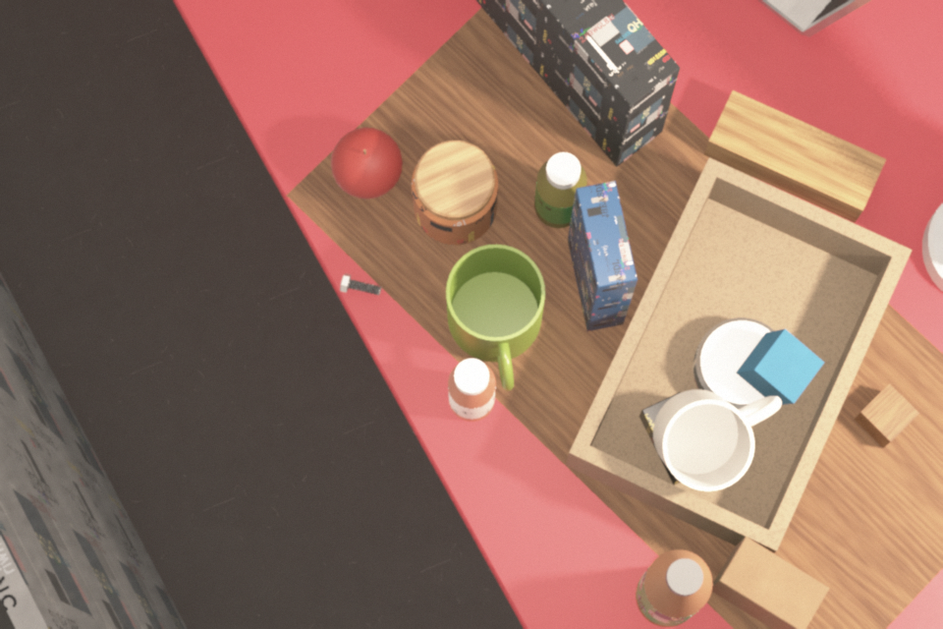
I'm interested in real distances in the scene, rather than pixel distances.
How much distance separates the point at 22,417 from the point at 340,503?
0.64 meters

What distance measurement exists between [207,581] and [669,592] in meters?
0.95

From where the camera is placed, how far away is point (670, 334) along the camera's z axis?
2000 mm

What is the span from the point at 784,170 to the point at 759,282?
0.350ft

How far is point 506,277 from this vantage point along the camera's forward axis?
2.01 metres

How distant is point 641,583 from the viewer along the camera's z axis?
6.168ft

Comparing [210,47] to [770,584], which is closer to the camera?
[770,584]

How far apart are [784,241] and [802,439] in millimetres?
188

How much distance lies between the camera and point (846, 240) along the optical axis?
195.8cm

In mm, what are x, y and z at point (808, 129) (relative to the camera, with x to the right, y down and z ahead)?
(312, -171, 2000)

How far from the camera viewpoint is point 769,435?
1.98m

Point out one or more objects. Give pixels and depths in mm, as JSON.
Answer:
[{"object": "block", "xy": [780, 367], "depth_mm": 1906}, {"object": "bottle", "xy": [471, 390], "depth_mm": 1876}]

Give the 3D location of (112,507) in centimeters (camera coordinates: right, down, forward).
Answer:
(-41.3, 22.2, 248.4)

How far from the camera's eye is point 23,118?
274.0cm

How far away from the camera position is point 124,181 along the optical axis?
2.72 metres

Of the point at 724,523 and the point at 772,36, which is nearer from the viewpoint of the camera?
the point at 724,523

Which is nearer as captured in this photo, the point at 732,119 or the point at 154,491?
the point at 732,119

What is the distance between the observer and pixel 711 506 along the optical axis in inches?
74.52
